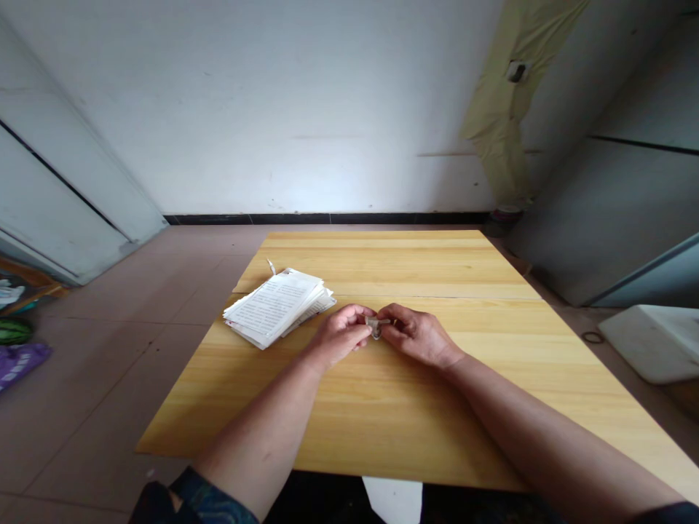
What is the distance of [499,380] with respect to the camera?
0.28m

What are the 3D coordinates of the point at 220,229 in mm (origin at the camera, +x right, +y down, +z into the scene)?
(-1044, -346, 1760)

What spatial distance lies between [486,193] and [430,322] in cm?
155.2

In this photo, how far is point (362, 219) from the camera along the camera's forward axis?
1.70 meters

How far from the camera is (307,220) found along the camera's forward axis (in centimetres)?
169.4

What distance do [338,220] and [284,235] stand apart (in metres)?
1.09

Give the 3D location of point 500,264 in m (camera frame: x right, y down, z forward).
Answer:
(0.332, 0.006, 0.540)

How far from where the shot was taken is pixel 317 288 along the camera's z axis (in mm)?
438

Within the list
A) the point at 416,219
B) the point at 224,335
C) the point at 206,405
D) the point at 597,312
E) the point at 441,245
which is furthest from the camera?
the point at 416,219

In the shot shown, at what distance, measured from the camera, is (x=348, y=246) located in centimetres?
61.0

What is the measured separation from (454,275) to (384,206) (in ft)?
4.10

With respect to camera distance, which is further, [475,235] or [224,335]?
[475,235]

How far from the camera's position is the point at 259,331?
0.36m

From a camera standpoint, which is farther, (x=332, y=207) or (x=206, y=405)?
(x=332, y=207)

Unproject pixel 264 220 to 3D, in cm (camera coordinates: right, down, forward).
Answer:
(-65.8, -42.9, 171.5)

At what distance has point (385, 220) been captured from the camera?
1.70m

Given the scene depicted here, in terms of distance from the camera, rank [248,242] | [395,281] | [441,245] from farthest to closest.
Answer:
[248,242]
[441,245]
[395,281]

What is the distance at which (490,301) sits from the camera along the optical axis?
17.68 inches

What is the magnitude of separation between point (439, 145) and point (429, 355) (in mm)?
1480

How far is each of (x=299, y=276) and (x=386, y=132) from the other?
1350mm

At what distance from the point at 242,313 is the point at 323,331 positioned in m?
0.17

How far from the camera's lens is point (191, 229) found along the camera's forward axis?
177.2 cm

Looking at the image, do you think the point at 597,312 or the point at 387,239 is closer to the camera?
the point at 387,239
